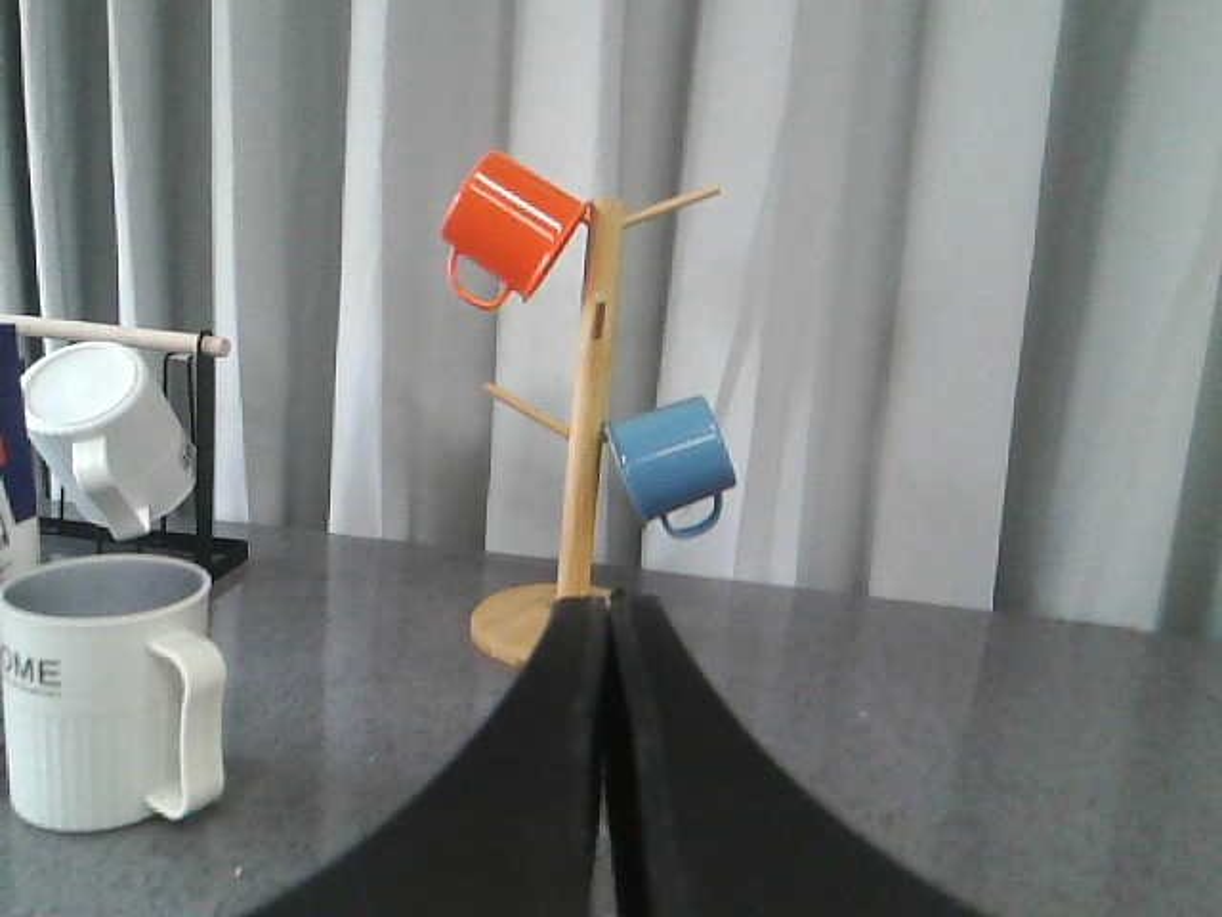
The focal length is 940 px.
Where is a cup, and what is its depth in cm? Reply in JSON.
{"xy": [111, 660], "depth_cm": 37.9}
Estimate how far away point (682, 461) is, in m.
0.58
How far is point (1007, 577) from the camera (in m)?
0.76
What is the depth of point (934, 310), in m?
0.70
